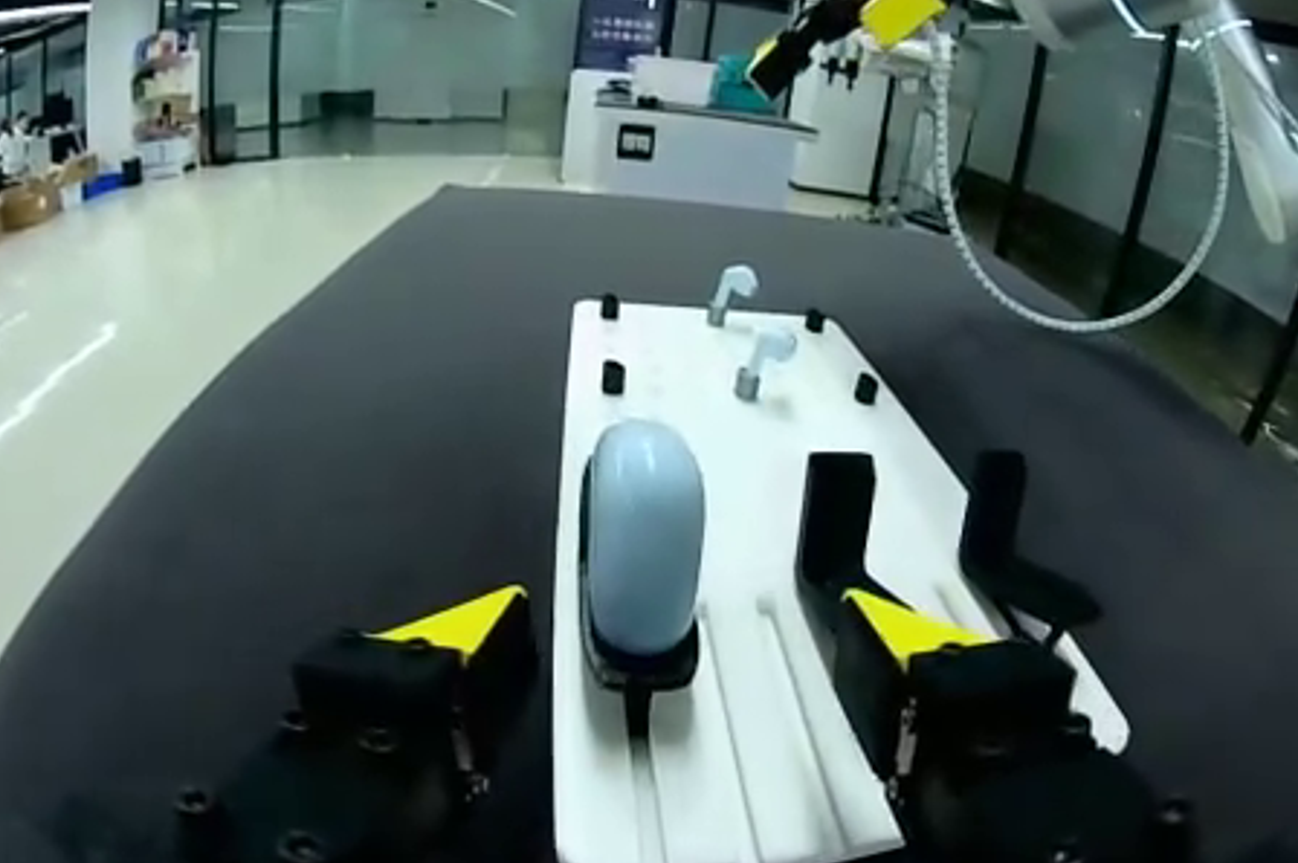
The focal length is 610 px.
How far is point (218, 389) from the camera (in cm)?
23.3
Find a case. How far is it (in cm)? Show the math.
Location: (641, 540)
Opposite edges: (584, 536), (703, 540)
Size in the image = √((703 - 584)² + (540 - 536)²) = 119 px
Real size ≈ 2.4 cm
Distance from the camera = focal length · real size / size in the image = 610 · 2.4 / 119 = 12.3 cm
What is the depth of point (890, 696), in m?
0.080
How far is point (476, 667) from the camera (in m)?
0.082
